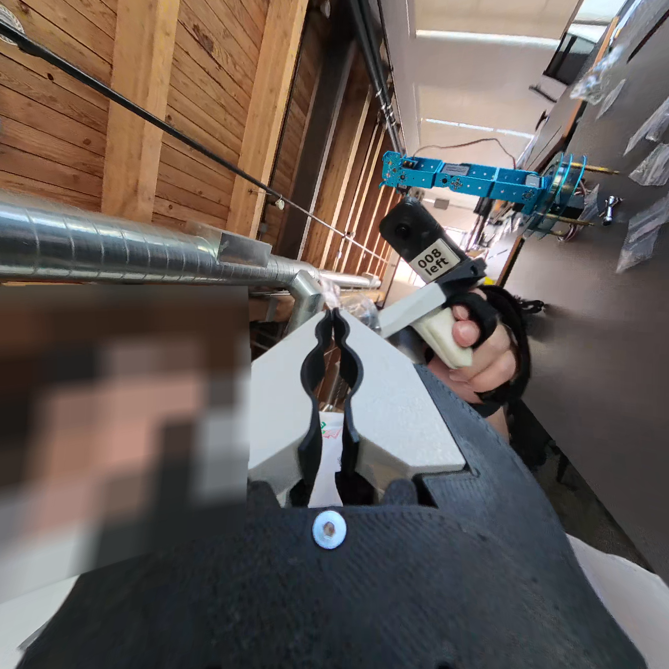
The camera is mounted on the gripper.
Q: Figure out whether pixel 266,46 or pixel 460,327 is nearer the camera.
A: pixel 460,327
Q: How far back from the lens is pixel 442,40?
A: 13.0 feet
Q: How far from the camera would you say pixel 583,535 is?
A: 5.1 feet
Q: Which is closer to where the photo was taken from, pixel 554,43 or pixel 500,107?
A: pixel 554,43
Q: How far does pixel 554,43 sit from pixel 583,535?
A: 17.7 feet
